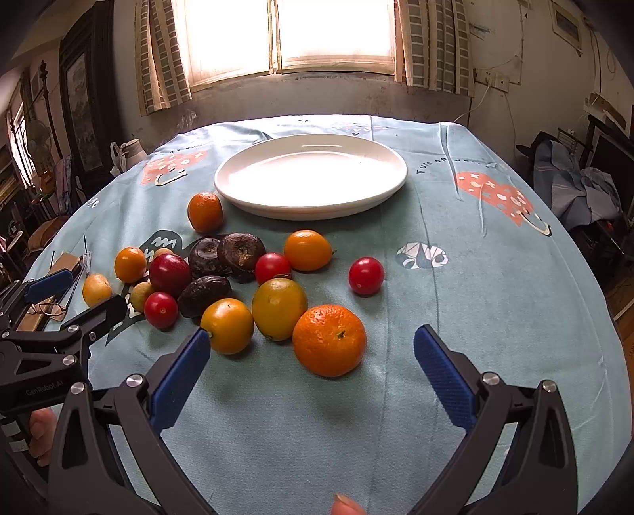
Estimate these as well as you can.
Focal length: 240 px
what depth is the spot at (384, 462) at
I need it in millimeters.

96

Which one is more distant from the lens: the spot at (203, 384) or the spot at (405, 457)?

spot at (203, 384)

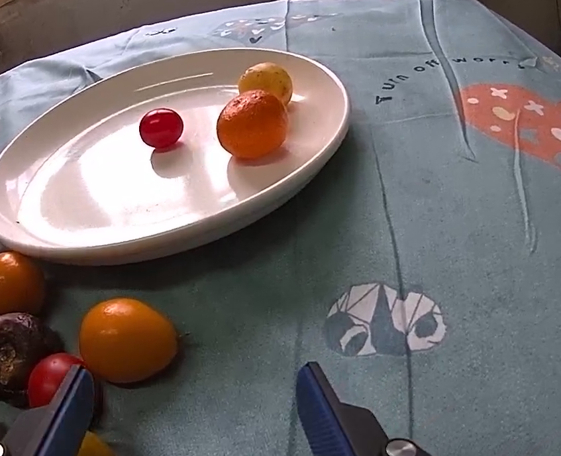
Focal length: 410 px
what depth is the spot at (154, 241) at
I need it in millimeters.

163

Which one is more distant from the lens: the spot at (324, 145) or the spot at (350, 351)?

spot at (324, 145)

